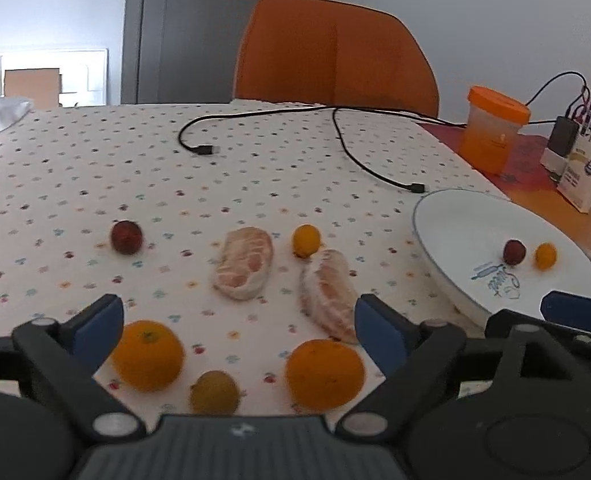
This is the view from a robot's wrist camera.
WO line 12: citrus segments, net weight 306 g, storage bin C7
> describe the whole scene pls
Small orange and dark red round fruits and a couple of citrus segments are scattered on a light tablecloth with a small floral print. A white dish on the right holds a couple more small fruits, and black cables run across the back of the table near a brown chair back. Parts of a black gripper fill the bottom of the view.
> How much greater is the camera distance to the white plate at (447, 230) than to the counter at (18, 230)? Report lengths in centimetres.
9.8
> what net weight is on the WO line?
306 g
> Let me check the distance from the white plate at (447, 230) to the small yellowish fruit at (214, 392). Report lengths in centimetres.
27.1
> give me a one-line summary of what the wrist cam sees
A black gripper is over a table with a patterned white cloth, where small round fruits and citrus segments lie near a white dish.
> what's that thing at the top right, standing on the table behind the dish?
an orange container with a lid
